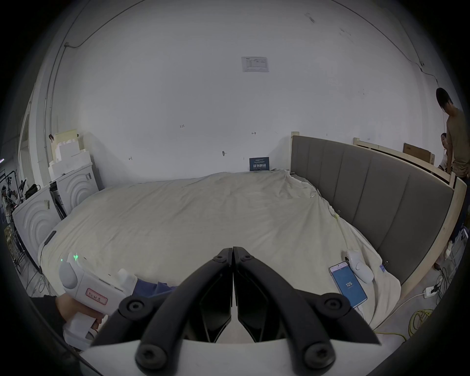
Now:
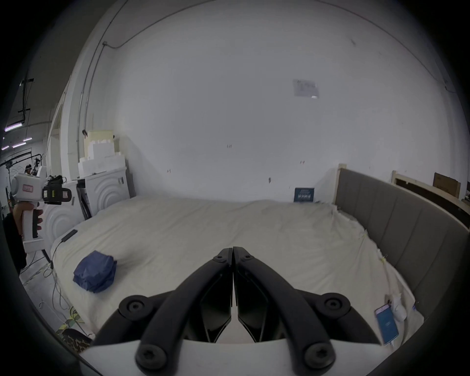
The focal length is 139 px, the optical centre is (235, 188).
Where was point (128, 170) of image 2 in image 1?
[94, 165]
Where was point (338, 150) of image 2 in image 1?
[290, 119]
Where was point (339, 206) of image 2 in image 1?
[293, 171]
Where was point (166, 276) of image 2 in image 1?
[126, 246]
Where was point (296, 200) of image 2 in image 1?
[252, 170]
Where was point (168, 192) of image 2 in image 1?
[132, 179]
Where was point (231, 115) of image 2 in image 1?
[182, 96]
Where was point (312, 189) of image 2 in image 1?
[267, 158]
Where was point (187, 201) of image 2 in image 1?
[149, 183]
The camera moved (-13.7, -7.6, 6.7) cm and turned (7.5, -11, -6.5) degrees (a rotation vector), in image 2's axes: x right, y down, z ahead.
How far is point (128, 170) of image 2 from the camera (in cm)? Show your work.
In image 1: (94, 165)
Lens distortion: too large to triangulate
Depth ≈ 143.8 cm
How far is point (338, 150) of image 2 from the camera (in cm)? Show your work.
In image 1: (290, 119)
Lens distortion: too large to triangulate
Depth ≈ 95.2 cm
